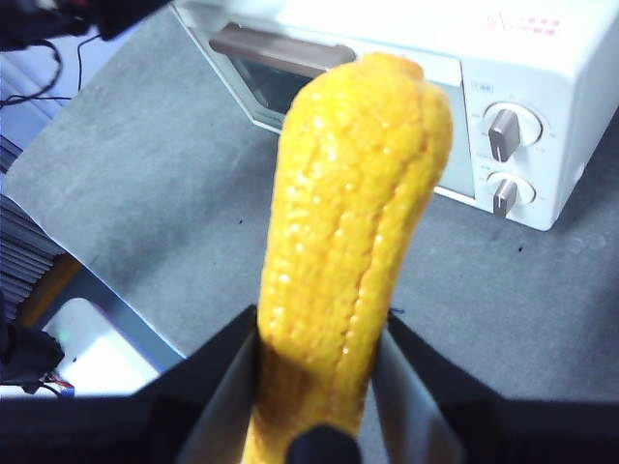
**Locate the corn with one point.**
[354, 221]

**the depth at the surface at [167, 27]?**
32.2 inches.

**nearer the camera? the surface at [297, 329] or the surface at [602, 88]**
The surface at [297, 329].

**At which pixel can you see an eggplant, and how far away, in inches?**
No eggplant in this image.

**Ranking the oven at [542, 107] and the surface at [324, 59] by distance from the camera, which comes out farther?**
The surface at [324, 59].

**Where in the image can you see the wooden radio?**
Not in frame.

